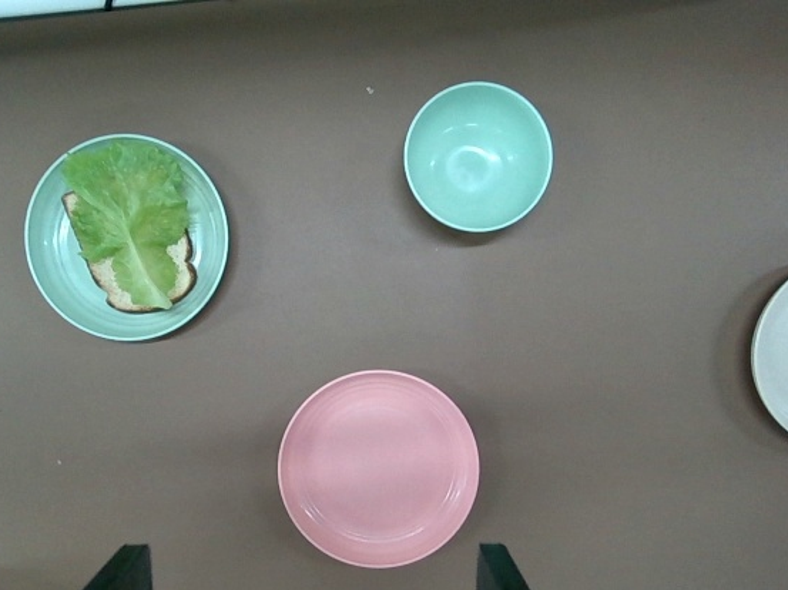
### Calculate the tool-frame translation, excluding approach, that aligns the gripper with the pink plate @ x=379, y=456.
The gripper should go 39 mm to the right and 83 mm down.

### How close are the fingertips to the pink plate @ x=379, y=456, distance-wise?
The pink plate @ x=379, y=456 is 403 mm away.

